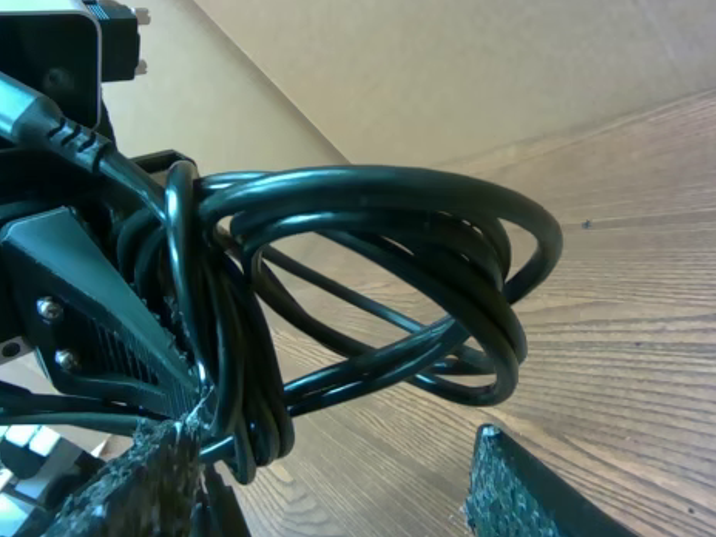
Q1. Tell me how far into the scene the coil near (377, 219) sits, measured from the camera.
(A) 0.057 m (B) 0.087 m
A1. (B)

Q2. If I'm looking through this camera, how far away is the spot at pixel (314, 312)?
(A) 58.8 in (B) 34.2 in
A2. (B)

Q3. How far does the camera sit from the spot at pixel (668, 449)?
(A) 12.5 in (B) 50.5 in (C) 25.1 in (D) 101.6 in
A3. (A)

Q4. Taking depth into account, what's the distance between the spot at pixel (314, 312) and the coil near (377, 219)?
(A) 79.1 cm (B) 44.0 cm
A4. (A)

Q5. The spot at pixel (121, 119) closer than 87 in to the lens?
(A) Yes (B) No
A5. (A)

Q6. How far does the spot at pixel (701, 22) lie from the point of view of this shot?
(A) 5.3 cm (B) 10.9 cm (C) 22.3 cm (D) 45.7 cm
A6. (D)

